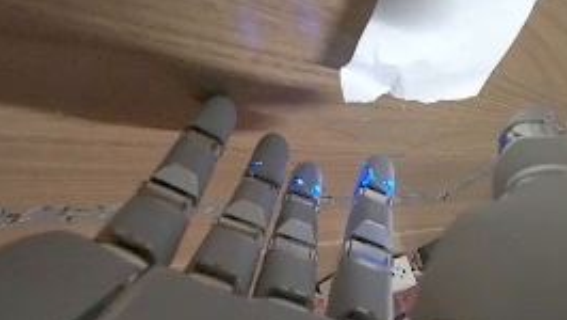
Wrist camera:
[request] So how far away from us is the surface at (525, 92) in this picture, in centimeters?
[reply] 28.7
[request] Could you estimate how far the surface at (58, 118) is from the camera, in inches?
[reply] 6.5
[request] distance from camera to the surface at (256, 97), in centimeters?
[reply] 19.2
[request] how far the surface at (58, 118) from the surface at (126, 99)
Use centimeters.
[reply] 2.2
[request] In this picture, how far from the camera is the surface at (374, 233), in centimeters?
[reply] 13.1
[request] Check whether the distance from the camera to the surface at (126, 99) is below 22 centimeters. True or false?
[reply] true
